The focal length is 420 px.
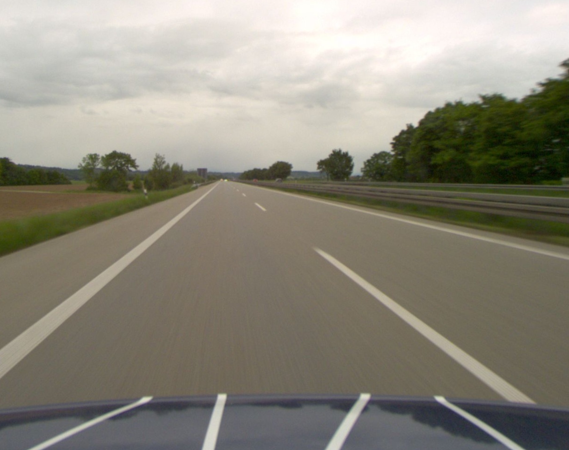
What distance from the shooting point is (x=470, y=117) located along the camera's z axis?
5128 centimetres

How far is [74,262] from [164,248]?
7.22 feet

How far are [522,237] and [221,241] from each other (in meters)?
7.33

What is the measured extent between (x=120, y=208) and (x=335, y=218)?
37.2ft

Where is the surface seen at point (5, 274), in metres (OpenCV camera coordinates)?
(-5.30, 0.95, 7.44)

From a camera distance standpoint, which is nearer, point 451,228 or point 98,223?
point 451,228

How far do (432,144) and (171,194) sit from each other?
112 feet

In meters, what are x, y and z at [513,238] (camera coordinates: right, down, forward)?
(5.21, 0.25, 10.92)

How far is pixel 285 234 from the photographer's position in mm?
12229

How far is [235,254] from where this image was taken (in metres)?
9.42

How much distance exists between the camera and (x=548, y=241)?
1063 cm

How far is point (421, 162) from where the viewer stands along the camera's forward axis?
204 feet

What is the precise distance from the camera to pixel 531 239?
11004mm

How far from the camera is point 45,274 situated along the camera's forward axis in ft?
24.4

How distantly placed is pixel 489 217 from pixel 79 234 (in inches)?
494

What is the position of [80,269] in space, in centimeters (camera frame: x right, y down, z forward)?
(-400, 86, 787)

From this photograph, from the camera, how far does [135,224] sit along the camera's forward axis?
620 inches

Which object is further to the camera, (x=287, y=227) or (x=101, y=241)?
(x=287, y=227)

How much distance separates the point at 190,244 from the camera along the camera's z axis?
10.7 meters

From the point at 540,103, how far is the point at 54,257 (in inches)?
1571

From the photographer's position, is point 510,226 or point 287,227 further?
point 287,227

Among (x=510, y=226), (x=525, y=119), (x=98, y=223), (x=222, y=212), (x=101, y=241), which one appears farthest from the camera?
(x=525, y=119)

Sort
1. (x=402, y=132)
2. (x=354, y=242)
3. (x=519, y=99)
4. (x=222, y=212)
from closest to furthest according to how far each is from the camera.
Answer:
(x=354, y=242)
(x=222, y=212)
(x=519, y=99)
(x=402, y=132)
